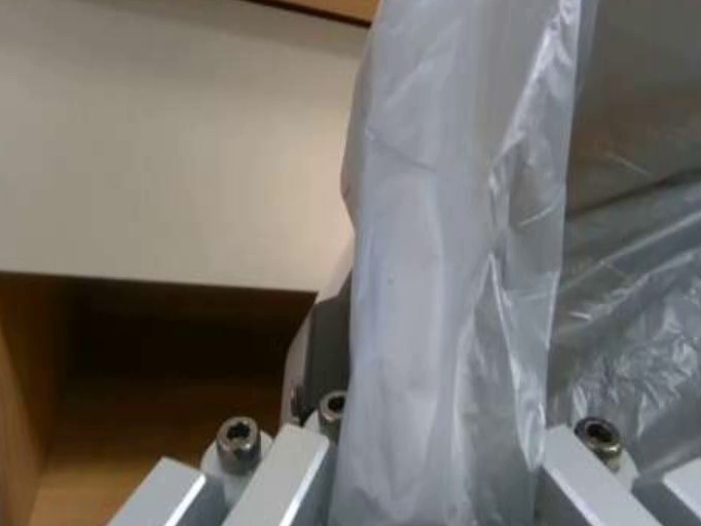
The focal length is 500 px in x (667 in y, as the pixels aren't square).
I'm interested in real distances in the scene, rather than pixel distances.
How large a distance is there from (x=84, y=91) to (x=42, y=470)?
31.1cm

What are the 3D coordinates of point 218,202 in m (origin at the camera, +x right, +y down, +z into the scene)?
(-0.088, -0.030, 0.331)

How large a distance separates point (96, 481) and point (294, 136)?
331 millimetres

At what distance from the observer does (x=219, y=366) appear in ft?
2.052

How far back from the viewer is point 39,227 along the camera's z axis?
307 mm

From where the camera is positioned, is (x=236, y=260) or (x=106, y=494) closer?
(x=236, y=260)

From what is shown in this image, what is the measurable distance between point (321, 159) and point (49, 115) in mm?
163

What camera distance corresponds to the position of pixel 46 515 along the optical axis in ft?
1.406

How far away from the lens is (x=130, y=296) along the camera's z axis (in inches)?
25.99

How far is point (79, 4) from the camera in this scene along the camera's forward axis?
0.268 meters

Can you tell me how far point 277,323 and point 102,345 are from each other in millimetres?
232

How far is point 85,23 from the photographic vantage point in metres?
0.272

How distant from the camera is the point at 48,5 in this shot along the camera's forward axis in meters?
0.265

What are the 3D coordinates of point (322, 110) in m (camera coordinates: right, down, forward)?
(-0.018, -0.074, 0.323)

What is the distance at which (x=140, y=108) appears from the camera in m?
0.297

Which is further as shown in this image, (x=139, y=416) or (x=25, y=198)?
(x=139, y=416)

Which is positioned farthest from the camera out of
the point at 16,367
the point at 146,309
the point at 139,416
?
the point at 146,309

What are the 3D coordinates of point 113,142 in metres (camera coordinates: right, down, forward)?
(-0.144, -0.055, 0.300)

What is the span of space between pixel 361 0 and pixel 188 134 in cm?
12.1

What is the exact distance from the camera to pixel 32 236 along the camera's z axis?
0.308 m

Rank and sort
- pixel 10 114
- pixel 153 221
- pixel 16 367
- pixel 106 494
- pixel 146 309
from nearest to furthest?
pixel 10 114 < pixel 153 221 < pixel 16 367 < pixel 106 494 < pixel 146 309

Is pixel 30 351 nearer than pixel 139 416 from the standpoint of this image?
Yes
